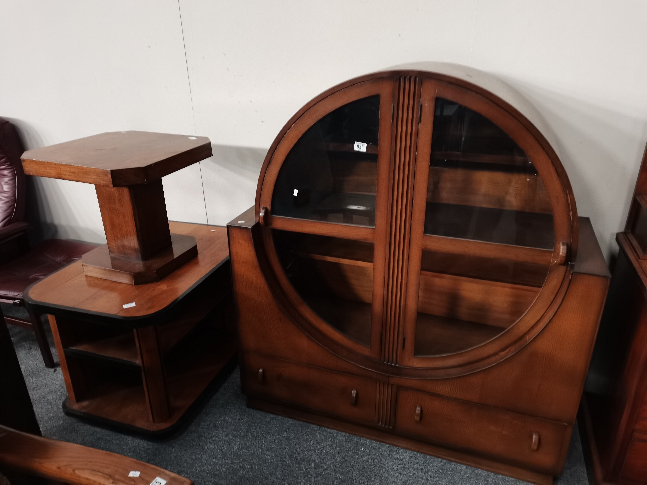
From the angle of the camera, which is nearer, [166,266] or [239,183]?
[166,266]

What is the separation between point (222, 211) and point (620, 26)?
1.60m

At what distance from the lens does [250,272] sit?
1553mm

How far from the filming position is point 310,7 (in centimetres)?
161

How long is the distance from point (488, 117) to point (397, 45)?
1.89 feet

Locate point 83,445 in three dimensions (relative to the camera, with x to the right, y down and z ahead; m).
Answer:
(-0.66, 0.56, 1.27)

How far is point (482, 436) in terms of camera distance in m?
1.50

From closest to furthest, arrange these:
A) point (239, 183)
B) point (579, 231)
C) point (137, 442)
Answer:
point (579, 231) < point (137, 442) < point (239, 183)

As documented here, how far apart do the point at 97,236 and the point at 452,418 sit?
6.35ft

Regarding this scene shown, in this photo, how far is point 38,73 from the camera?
82.0 inches

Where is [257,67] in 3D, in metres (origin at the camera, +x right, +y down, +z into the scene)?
(-0.25, -0.67, 1.76)

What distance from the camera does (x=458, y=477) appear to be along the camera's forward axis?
1525mm

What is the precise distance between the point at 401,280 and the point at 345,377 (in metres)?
0.43

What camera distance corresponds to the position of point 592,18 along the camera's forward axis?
54.3 inches

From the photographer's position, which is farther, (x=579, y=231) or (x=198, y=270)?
(x=198, y=270)

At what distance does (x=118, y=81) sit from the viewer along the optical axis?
1.98 metres

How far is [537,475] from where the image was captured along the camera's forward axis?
1496 mm

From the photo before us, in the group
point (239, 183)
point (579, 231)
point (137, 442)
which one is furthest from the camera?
point (239, 183)

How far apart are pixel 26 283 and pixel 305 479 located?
142 cm

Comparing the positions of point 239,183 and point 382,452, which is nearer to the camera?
point 382,452

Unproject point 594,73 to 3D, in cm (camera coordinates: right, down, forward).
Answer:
(84, -52, 143)

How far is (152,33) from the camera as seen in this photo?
184 centimetres

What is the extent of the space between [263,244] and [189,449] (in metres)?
0.79
